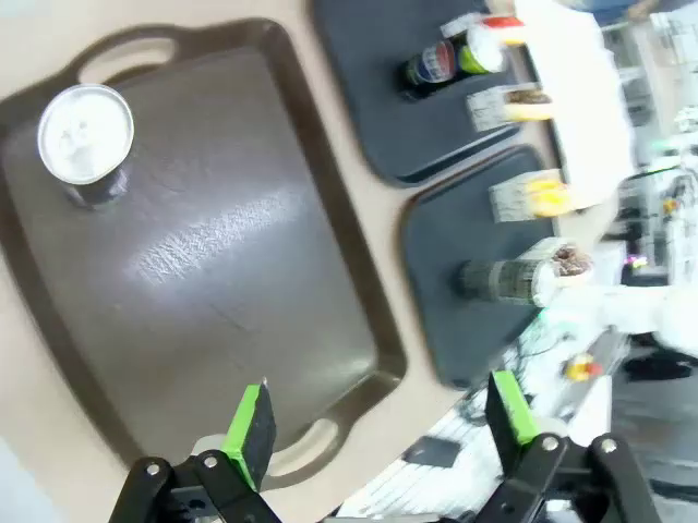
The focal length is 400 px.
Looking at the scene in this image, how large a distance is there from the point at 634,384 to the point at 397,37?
11.322ft

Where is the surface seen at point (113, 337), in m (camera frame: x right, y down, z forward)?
(-0.183, 0.055, 0.268)

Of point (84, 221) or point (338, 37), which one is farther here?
point (338, 37)

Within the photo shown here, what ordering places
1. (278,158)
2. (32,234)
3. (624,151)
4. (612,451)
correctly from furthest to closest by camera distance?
(624,151) > (278,158) > (32,234) > (612,451)

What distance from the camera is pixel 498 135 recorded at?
51.3 cm

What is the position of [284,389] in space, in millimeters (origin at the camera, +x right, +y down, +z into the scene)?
(-60, 114, 352)

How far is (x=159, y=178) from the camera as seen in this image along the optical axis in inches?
11.19

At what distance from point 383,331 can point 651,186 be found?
2.594 meters

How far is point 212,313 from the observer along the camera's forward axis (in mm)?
314

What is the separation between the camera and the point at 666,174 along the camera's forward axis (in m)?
1.969

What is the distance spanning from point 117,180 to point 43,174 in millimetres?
63

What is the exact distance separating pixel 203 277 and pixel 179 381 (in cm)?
9.0

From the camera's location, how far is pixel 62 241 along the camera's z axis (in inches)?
9.58

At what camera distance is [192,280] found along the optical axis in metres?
0.304

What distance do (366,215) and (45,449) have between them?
1.237ft

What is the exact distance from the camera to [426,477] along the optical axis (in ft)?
2.261

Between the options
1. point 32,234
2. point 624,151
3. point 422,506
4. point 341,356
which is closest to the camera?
point 32,234

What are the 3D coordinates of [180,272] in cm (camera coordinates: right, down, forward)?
(-13.5, 0.5, 29.7)

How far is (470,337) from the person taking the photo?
50.0cm

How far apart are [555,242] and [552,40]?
1.210 feet

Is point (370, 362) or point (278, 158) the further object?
point (370, 362)

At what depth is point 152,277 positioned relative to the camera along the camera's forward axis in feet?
0.934

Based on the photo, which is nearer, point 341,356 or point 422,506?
point 341,356
